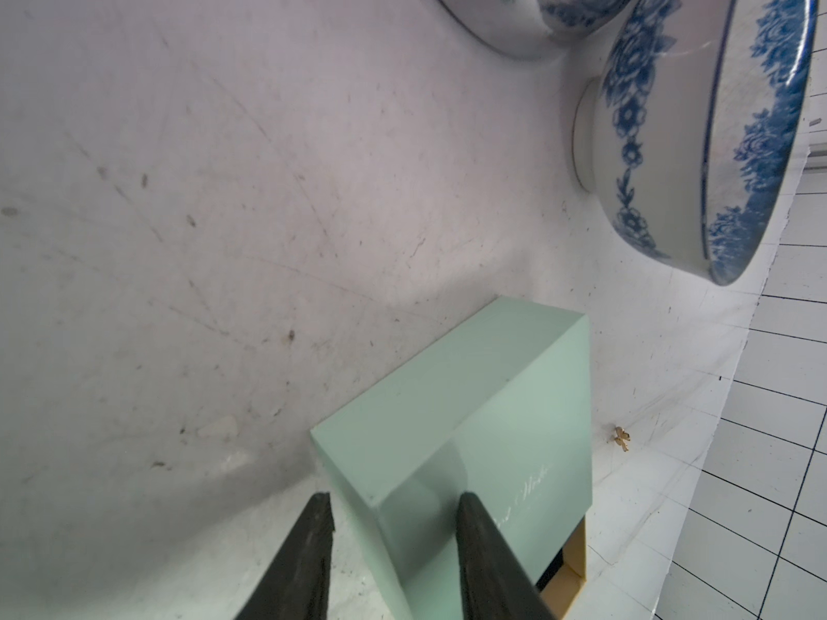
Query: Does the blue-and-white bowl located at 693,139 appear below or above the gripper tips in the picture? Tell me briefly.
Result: The blue-and-white bowl located at 693,139 appears above the gripper tips in the picture.
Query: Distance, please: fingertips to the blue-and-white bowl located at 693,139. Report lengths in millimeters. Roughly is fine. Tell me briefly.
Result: The fingertips are 129 mm from the blue-and-white bowl located at 693,139.
